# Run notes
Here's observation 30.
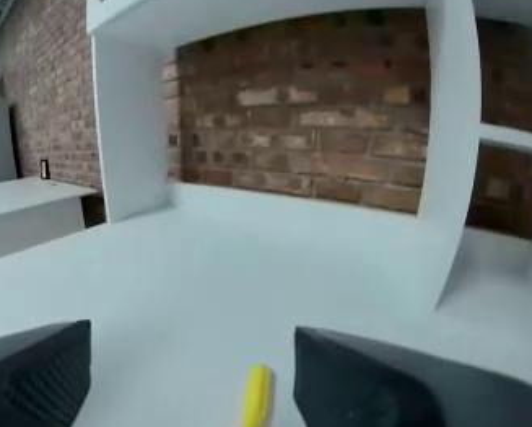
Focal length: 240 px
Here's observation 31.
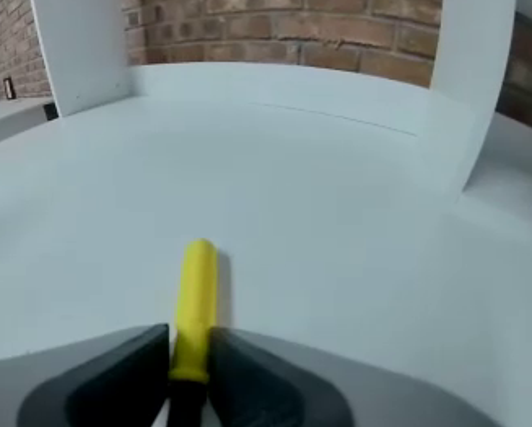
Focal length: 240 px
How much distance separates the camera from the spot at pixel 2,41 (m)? 0.717m.
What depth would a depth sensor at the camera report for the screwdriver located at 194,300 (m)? 0.115m.
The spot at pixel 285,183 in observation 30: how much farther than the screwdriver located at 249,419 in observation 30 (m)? 0.510m.
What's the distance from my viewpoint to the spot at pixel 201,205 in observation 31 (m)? 0.208m.
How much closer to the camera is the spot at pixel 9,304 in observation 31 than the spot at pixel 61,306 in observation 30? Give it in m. 0.161m.
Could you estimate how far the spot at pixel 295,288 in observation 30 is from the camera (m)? 0.398m.
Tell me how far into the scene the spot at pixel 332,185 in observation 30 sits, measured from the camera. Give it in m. 0.637m.
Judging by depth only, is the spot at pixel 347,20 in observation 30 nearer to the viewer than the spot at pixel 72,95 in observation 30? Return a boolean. True
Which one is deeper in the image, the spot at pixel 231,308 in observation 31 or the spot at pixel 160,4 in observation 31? The spot at pixel 160,4 in observation 31.
